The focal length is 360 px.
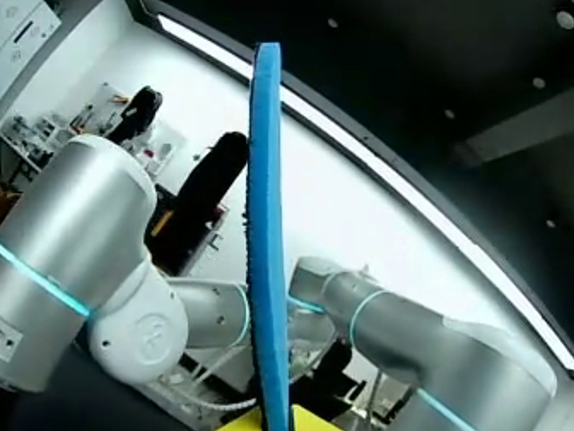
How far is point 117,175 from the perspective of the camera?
23.5cm

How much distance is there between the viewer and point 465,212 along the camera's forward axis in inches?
121.08

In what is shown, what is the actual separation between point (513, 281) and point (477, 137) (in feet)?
4.84

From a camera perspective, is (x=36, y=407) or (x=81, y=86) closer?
(x=36, y=407)

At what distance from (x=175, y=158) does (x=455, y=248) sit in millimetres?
2903

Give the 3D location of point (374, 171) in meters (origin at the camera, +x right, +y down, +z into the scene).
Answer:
(0.811, -0.416, 3.280)

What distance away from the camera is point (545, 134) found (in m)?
1.91

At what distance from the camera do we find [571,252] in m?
3.04

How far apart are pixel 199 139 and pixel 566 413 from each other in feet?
18.15

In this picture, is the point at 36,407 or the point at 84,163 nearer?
the point at 84,163

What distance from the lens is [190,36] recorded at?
2936mm

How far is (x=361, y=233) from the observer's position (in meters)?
3.34

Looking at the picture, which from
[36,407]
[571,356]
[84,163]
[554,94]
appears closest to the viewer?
[84,163]

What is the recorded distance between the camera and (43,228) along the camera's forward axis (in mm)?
198

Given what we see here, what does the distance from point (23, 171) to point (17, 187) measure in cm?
16.6

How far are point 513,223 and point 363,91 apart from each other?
1931 mm

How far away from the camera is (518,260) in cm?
307.4

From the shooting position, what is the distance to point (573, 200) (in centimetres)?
255.1

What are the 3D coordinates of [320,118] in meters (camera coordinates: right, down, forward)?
(0.282, -0.832, 3.017)

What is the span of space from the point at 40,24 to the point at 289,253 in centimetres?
312.8

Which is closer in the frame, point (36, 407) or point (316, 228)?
point (36, 407)

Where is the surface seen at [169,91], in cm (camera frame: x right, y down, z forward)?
(-113.3, -125.0, 329.8)

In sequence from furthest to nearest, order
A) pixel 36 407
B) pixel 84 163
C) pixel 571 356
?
pixel 571 356 → pixel 36 407 → pixel 84 163
